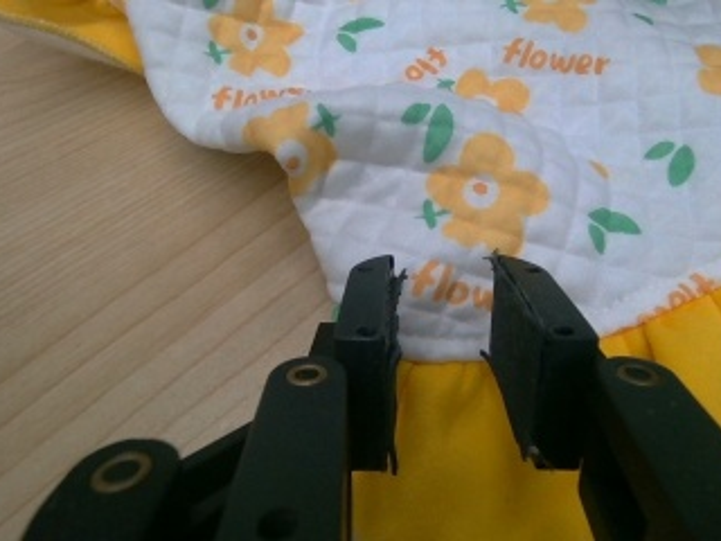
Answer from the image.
Q: Let me know the depth of the surface at (618, 50). Report lengths in inches. Roughly is fine.
A: 6 inches
Q: Determine the distance from the surface at (230, 208) to the yellow skirt @ (706, 373). Report lengths in inches. Roughly is fine.
A: 5 inches
Q: Please compute the straight-line distance between the surface at (528, 131) and the surface at (190, 39). Report lengths in inches. Roughly is fine.
A: 4 inches
Q: Depth of the yellow skirt @ (706, 373) from the viewer? Report lengths in inches. Roughly is fine.
A: 4 inches
Q: At what distance from the camera does the surface at (665, 156) appear? Report lengths in inches. Roughly is fine.
A: 5 inches
